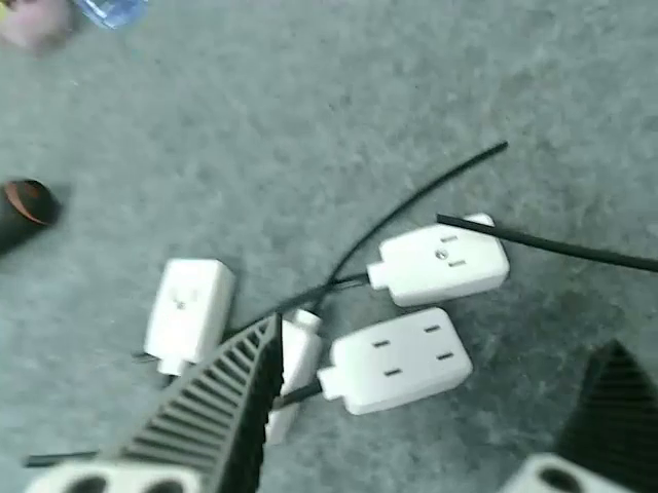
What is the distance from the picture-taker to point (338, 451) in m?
0.186

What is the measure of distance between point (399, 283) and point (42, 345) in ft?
0.606

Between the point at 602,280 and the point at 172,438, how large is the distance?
0.172 m

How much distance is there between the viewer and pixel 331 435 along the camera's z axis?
0.615 ft

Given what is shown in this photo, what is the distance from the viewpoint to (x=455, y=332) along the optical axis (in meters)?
0.172

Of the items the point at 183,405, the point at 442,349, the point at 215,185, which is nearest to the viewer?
the point at 183,405

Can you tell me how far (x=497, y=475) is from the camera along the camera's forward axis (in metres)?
0.175

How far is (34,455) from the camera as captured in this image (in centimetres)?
22.2

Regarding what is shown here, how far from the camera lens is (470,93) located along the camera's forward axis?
0.222 meters

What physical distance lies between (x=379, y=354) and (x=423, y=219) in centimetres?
6.7

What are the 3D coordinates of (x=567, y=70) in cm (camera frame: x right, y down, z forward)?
(11.2, -7.9, 21.4)

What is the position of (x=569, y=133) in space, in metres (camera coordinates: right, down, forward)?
(0.109, -0.048, 0.206)

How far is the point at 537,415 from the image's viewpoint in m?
0.179

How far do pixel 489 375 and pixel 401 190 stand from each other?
88 mm

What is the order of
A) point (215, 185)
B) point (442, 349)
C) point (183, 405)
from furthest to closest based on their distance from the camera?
point (215, 185), point (442, 349), point (183, 405)

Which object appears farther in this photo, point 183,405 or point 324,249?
point 324,249

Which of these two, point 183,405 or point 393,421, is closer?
point 183,405

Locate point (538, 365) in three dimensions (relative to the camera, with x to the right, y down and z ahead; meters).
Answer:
(0.085, 0.048, 0.182)

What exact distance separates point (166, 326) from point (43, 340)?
83 mm

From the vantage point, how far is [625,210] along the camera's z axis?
19.2cm

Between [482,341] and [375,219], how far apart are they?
0.229 ft

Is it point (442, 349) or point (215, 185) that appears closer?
point (442, 349)

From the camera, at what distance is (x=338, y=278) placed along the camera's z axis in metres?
0.209
